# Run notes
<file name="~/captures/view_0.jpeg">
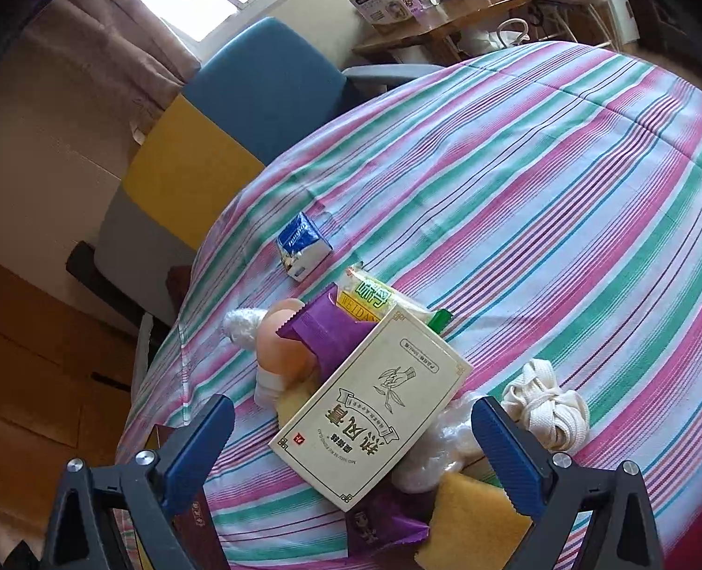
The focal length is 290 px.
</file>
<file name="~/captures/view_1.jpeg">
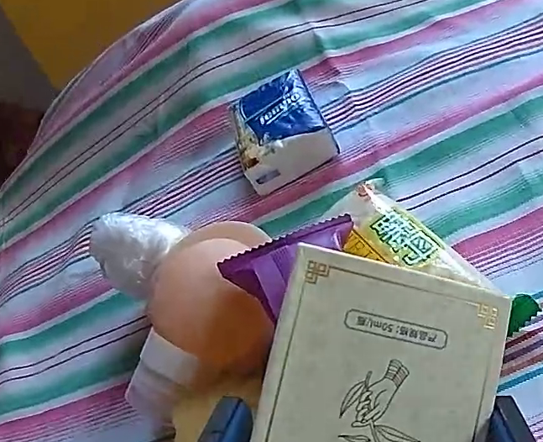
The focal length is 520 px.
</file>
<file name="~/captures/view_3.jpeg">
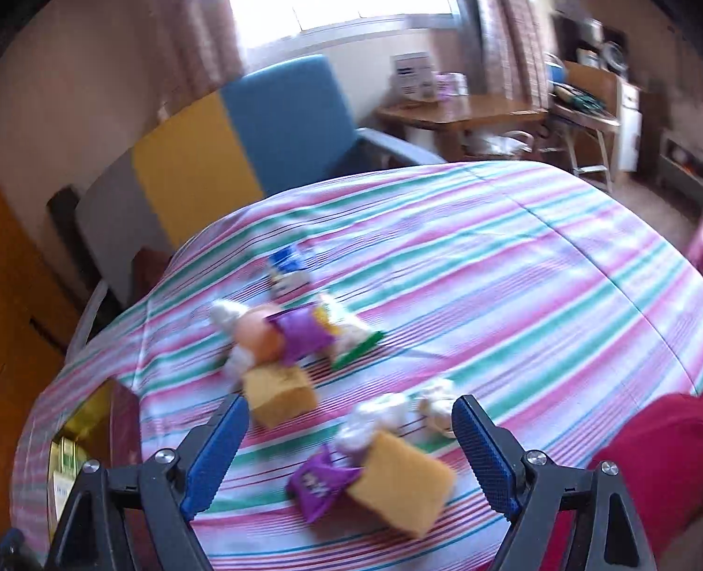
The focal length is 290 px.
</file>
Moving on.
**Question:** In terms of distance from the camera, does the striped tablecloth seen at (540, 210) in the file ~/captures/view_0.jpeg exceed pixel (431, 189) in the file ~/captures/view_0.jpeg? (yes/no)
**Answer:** No.

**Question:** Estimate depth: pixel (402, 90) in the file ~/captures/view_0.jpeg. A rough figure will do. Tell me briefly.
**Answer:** 37 cm or so.

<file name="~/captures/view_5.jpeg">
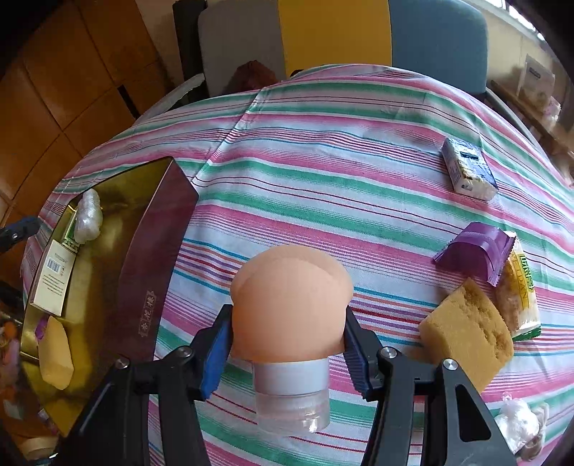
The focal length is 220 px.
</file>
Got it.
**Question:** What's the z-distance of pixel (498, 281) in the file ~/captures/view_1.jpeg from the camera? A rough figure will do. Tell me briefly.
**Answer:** 20 cm, roughly.

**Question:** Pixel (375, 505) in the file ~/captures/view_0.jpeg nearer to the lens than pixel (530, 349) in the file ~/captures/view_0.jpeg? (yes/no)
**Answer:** Yes.

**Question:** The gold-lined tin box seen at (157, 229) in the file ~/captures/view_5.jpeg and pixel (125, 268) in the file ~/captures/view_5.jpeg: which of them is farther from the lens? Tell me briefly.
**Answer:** Probably the gold-lined tin box seen at (157, 229) in the file ~/captures/view_5.jpeg.

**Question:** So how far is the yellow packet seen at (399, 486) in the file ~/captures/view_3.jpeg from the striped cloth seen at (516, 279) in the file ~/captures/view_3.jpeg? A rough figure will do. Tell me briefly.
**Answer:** Roughly 26 cm in a straight line.

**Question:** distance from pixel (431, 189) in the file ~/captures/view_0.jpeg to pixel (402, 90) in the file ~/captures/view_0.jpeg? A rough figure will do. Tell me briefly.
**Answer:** It comes to 25 cm.

